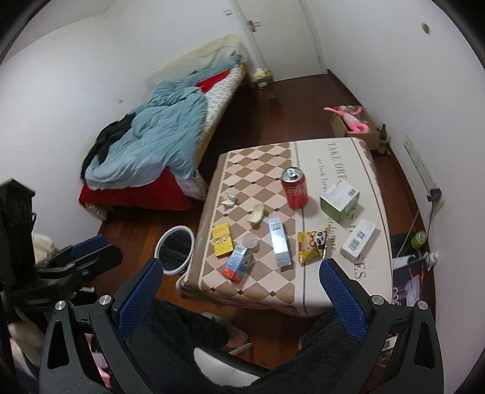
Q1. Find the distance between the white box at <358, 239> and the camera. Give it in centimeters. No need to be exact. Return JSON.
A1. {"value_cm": 37}

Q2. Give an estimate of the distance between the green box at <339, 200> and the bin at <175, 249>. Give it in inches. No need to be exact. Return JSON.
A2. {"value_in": 34}

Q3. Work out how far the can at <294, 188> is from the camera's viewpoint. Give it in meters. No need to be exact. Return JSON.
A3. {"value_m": 0.44}

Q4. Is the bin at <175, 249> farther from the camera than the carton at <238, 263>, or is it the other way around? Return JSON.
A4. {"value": "bin"}

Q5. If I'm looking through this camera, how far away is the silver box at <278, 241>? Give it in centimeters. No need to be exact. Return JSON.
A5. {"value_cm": 45}

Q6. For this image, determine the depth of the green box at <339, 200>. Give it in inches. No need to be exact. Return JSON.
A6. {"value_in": 16}

